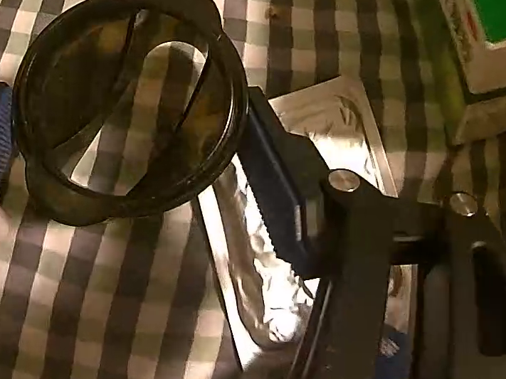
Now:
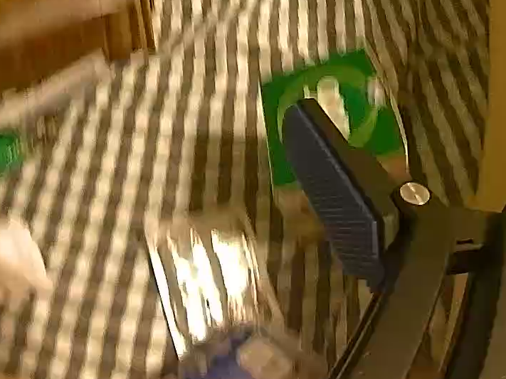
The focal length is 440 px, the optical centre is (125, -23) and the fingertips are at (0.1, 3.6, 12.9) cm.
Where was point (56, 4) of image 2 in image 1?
out of view
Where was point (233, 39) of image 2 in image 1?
out of view
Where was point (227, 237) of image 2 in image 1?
[338, 136]
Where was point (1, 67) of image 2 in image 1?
out of view
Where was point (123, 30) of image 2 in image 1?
out of view
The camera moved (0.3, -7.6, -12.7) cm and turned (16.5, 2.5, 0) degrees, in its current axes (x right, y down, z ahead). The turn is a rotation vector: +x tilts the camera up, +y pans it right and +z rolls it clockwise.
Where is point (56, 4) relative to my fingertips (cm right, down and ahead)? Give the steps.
In image 1: out of view, so can't triangulate
Estimated depth ≈ 28.2 cm
Right of the camera = (x - centre x) × depth / focal length = (56 - 125) × 28.2 / 440 = -4.4 cm
Down from the camera = (y - centre y) × depth / focal length = (4 - (-23)) × 28.2 / 440 = 1.7 cm
Offset = (right, down, depth) - fingertips = (-4.4, 1.7, 28.2) - (0.1, 3.6, 12.9) = (-4.5, -1.9, 15.3) cm
If I closed now, would that point be between the fingertips? no
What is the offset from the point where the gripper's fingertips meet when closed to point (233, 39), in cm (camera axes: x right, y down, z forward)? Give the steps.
In image 1: out of view, so can't triangulate
Estimated depth ≈ 36.2 cm
Right of the camera ≈ 9.1 cm
Down from the camera ≈ 5.2 cm
Offset = (right, down, depth) - fingertips = (9.1, 5.2, 36.2) - (0.1, 3.6, 12.9) = (9.0, 1.6, 23.3) cm
If I closed now, would that point be between the fingertips? no
